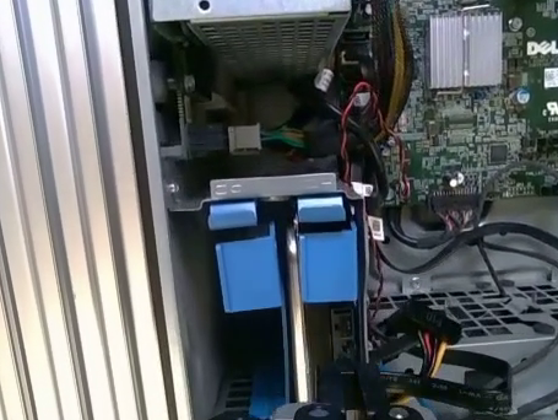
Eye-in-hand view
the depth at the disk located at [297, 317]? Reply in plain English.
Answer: That's 7.2 in.
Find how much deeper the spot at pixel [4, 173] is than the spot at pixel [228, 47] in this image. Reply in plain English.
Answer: It's 5.3 in deeper.
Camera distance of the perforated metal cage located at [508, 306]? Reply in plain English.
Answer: Approximately 11.1 in.
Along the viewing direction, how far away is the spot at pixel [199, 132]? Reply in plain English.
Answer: Roughly 7.3 in.
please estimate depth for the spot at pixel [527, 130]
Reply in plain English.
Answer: 11.8 in, roughly.
